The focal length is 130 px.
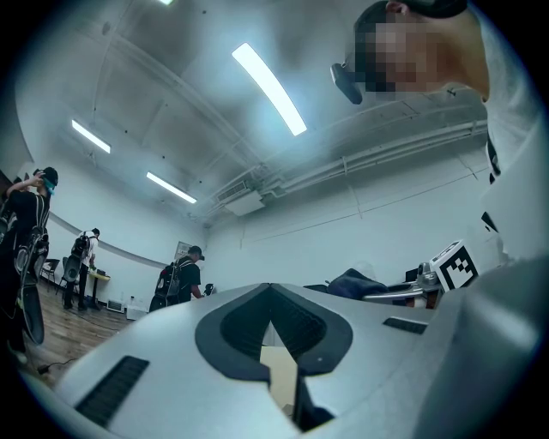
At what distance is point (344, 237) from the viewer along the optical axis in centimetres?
191.4

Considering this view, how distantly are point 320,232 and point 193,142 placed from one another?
9.754 ft

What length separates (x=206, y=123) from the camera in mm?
1737

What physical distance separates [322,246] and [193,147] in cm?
311.0

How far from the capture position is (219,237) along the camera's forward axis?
3.921 m

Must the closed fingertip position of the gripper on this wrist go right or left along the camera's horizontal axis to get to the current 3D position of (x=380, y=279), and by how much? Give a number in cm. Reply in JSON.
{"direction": "right", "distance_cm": 146.6}

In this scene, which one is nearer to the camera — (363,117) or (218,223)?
(363,117)

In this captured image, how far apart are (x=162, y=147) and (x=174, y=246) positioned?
2769 millimetres

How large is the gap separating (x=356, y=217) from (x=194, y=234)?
4575mm

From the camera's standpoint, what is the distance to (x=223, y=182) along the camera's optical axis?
10.037ft

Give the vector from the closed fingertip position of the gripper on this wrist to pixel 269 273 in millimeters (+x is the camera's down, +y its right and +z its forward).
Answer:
(1022, -74, 2302)

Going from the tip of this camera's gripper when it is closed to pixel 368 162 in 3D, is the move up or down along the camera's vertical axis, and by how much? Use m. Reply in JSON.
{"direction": "up", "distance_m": 0.976}

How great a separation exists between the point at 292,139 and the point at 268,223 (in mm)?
1857

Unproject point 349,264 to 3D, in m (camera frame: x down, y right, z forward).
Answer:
(0.682, 1.145, 1.715)

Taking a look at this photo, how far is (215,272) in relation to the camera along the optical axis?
3.341 metres

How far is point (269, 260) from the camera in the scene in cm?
254.1

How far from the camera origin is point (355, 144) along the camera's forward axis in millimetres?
2149

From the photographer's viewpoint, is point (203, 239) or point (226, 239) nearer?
point (226, 239)

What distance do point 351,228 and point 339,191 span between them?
2.541 ft

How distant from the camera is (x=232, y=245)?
132.27 inches

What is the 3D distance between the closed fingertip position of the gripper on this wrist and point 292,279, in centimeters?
227.1

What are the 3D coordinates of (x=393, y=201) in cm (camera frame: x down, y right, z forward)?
(-28.0, 194.4, 163.6)

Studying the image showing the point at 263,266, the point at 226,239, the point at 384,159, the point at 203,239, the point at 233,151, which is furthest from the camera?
the point at 203,239

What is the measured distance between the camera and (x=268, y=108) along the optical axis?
1711 mm

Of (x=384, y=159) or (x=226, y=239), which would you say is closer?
(x=384, y=159)

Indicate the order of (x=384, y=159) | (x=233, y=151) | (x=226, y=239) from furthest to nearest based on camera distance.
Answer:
(x=226, y=239)
(x=233, y=151)
(x=384, y=159)

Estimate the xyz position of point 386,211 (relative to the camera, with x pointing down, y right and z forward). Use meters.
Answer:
(-0.124, 1.797, 1.663)
